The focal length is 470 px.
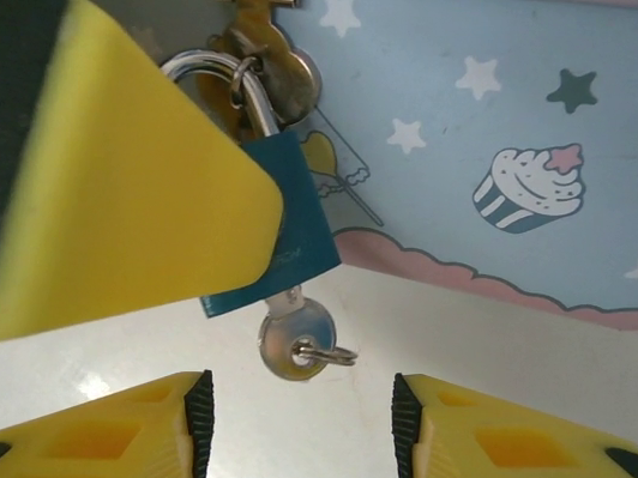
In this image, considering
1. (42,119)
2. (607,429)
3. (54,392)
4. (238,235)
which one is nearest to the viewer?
(42,119)

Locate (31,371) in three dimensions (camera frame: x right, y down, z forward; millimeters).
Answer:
(-129, 60, 205)

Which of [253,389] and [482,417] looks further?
[253,389]

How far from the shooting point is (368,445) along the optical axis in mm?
175

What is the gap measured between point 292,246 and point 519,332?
0.128 metres

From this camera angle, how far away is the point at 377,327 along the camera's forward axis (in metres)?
0.183

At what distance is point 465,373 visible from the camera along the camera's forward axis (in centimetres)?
17.4

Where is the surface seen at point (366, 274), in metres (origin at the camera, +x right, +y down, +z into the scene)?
(0.018, 0.014, 0.187)

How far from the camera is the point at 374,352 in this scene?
0.181 m

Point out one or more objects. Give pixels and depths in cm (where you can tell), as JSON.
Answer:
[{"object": "teal-blue padlock", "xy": [296, 225], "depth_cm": 7.7}, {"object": "pale blue tin", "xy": [491, 96]}, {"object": "key", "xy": [299, 339]}]

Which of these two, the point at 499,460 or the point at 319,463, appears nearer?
the point at 499,460

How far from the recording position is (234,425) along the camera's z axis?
0.607 feet

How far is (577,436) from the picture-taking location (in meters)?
0.070

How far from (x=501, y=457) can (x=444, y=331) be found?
0.105 meters

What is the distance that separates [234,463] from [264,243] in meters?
0.142

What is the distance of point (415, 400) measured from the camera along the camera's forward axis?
0.260 feet

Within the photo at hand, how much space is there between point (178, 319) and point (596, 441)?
0.532 ft

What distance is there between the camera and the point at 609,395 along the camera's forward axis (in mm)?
166
